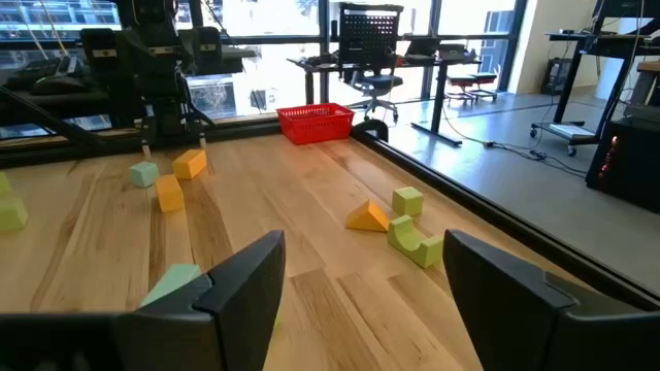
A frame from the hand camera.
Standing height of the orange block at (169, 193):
2.9 cm.
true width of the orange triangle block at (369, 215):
4.8 cm.
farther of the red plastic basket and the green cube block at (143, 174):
The red plastic basket.
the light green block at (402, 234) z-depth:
39.1 cm.
